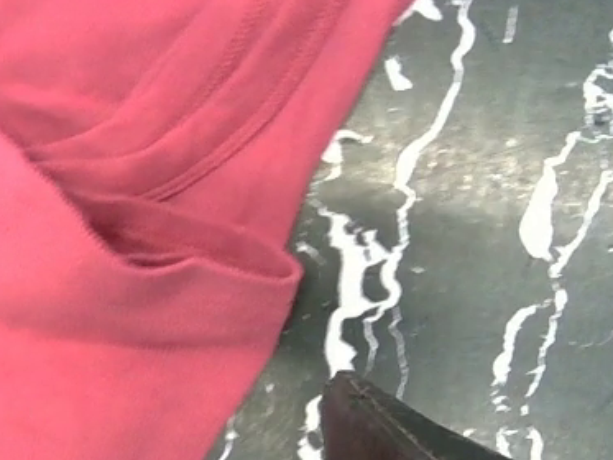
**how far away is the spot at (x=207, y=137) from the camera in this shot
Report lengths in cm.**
About 24.0 cm.

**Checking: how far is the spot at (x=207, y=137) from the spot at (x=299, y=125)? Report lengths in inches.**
About 1.2 in.

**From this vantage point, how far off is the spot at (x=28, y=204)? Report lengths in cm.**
About 20.5 cm.

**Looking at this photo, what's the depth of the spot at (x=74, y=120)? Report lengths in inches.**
About 9.6 in.

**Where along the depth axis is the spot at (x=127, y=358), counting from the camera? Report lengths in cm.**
About 23.9 cm.

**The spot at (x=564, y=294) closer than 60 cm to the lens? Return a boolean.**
True

